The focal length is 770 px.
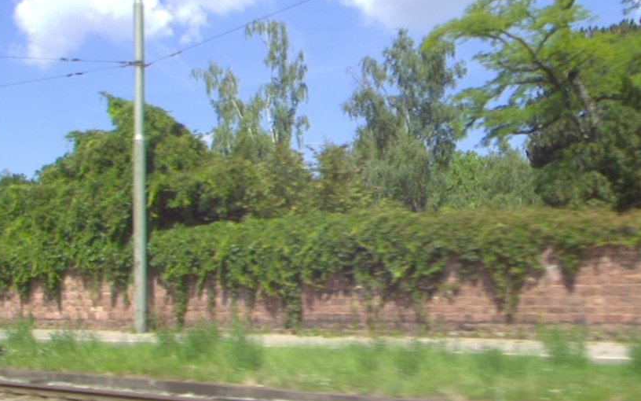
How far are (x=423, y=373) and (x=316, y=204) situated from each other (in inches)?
498

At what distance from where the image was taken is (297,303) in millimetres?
18023

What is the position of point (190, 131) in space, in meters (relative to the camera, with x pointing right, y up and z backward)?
(-3.80, 1.89, -23.30)

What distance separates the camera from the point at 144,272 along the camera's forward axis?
20.2 m

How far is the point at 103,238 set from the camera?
2168cm

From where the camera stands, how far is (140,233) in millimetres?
20259

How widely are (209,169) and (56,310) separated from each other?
651 centimetres

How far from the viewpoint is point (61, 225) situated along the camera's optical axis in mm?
22317

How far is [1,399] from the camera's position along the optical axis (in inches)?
425

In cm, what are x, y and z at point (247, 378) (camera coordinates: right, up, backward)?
(-99, -230, -1025)

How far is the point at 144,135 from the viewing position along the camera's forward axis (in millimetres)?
20641

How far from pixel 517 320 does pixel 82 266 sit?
12.5 meters

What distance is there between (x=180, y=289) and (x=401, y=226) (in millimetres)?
6573

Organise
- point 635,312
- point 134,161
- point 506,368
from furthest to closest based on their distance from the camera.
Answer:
point 134,161 > point 635,312 > point 506,368

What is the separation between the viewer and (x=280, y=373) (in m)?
10.3

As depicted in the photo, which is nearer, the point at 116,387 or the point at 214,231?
the point at 116,387

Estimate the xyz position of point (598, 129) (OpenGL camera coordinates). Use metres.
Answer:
(9.10, 2.22, -25.18)

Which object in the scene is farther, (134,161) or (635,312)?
(134,161)

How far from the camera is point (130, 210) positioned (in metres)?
21.3

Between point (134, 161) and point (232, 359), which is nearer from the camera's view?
point (232, 359)

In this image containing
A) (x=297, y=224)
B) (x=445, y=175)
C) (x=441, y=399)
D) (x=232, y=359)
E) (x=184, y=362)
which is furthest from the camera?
(x=445, y=175)

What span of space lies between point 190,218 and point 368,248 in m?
5.88

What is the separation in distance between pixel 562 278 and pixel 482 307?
175 cm
